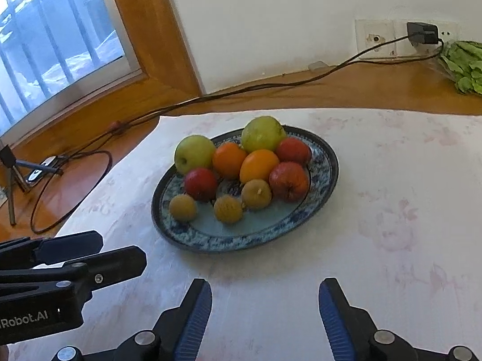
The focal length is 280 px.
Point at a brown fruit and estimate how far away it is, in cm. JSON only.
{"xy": [257, 191], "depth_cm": 21.5}
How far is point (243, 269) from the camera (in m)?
0.197
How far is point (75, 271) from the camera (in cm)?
10.8
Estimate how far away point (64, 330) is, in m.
0.085
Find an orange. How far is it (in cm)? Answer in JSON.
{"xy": [227, 159], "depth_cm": 24.7}
